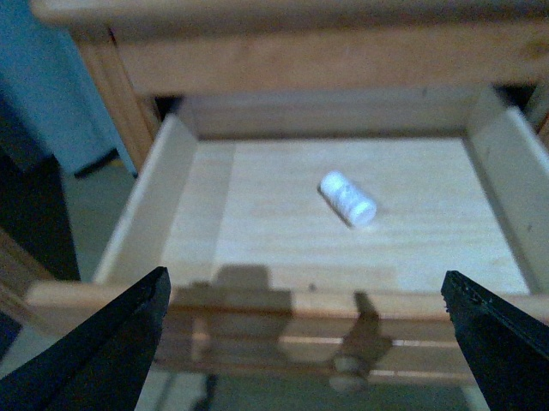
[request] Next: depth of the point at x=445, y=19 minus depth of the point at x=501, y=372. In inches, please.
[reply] Looks like 7 inches.
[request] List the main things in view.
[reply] wooden drawer, small white cylinder, round knob, two dark gripper fingers
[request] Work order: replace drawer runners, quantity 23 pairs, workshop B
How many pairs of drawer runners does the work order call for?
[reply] 23 pairs
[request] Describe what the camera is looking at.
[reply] A wooden drawer is pulled open beneath a wooden top, with a small white cylindrical object lying inside it. Two dark gripper fingers reach in from the lower corners, and shadows fall across the drawer front. Something blue stands off to the left.
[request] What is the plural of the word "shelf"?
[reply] The plural of "shelf" is "shelves".
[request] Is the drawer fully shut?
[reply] No, the drawer is pulled open.
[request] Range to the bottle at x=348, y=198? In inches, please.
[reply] Depth: 13 inches.
